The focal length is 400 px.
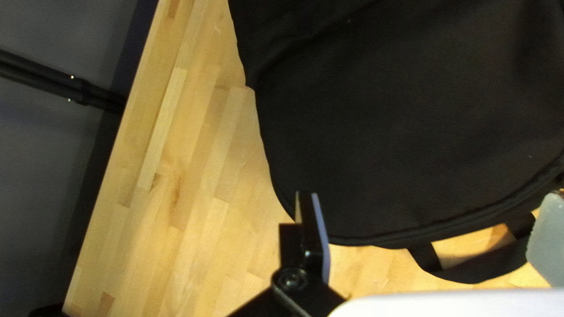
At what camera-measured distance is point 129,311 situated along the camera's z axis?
0.580 meters

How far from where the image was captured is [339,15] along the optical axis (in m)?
0.399

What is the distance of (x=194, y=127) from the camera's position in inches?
22.94

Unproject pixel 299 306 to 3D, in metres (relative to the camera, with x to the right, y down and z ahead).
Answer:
(0.004, 0.036, 0.096)

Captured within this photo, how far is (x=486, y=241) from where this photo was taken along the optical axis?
1.362 ft

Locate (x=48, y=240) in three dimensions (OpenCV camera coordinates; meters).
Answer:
(-0.451, 0.159, 0.739)

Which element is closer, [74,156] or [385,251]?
[385,251]

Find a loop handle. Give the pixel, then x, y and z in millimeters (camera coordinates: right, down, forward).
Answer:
(477,265), at (200, 111, 408)

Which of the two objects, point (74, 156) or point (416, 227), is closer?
point (416, 227)

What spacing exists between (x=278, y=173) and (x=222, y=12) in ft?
1.024

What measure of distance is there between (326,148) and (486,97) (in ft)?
0.461

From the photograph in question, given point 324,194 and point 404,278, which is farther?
point 404,278

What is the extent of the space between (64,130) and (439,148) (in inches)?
26.06

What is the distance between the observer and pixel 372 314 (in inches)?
3.00

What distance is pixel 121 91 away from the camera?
0.821m

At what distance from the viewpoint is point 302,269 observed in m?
0.108

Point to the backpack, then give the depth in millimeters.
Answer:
(429,111), 351 millimeters

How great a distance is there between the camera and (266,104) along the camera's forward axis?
423 mm

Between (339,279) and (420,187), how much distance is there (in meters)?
0.177
